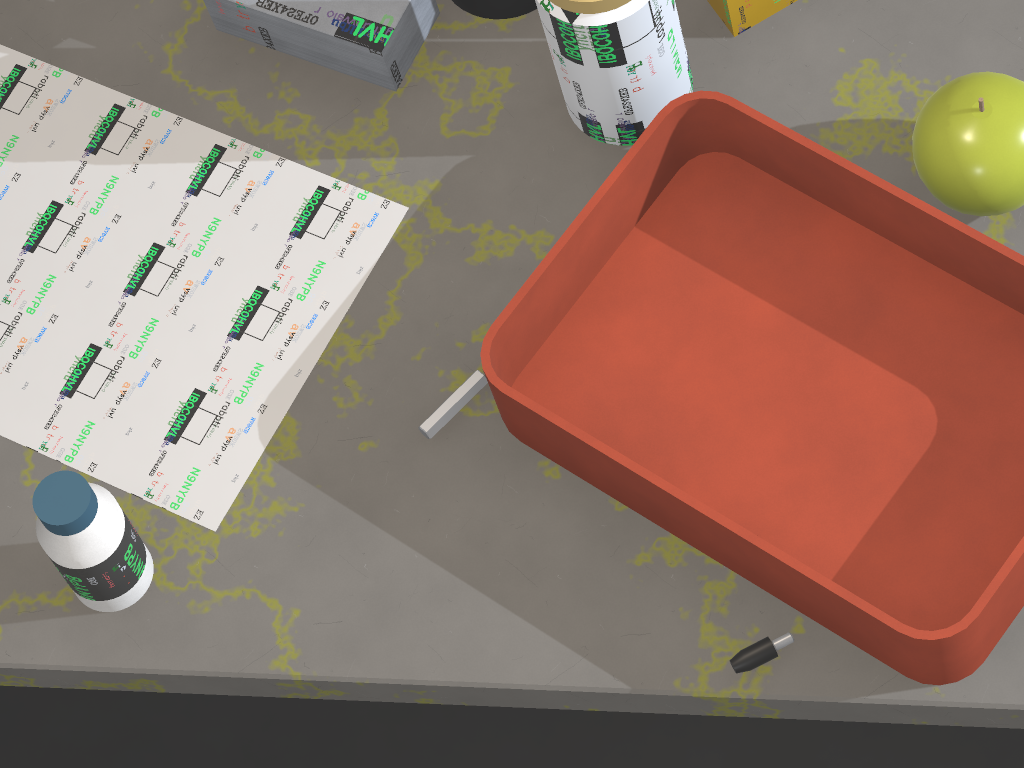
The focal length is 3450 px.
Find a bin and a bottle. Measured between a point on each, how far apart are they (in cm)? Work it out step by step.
Bin: at (788, 380), depth ≈ 178.0 cm
Bottle: at (91, 542), depth ≈ 172.7 cm
Gap across the image ≈ 36.2 cm
Depth gap = 178.0 − 172.7 = 5.3 cm
Distance = √(gap across the image² + depth gap²) = √(36.2² + 5.3²) = 36.6 cm
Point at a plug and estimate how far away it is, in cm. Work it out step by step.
Location: (759, 653)
Edge pixels: (732, 666), (792, 636)
Size in pixels = √((792 − 732)² + (666 − 636)²) = 67 px
True size ≈ 3.3 cm
Depth = focal length × true size / size in pixels = 3450 × 3.3 / 67 = 169.9 cm
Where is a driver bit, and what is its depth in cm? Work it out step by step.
Location: (453, 404)
Edge pixels: (423, 434), (483, 374)
Size in pixels = √((483 − 423)² + (434 − 374)²) = 85 px
True size ≈ 4.5 cm
Depth = focal length × true size / size in pixels = 3450 × 4.5 / 85 = 182.6 cm
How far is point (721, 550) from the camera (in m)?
1.724
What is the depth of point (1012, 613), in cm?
169.5
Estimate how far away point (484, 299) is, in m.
1.835
